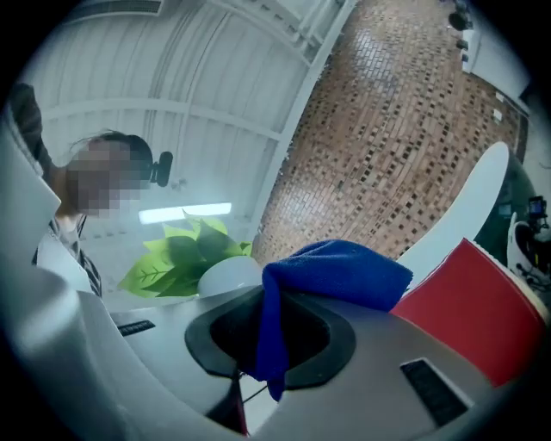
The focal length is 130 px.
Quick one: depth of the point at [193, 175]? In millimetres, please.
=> Roughly 1726 mm from the viewpoint.
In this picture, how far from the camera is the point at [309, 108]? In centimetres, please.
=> Somewhere near 150 cm.
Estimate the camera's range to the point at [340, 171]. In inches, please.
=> The depth is 53 in.
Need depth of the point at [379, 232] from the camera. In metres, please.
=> The point at [379, 232] sits about 1.12 m away.
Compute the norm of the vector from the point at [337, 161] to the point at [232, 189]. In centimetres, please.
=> My estimate is 178 cm.
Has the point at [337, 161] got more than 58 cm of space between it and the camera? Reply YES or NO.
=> YES
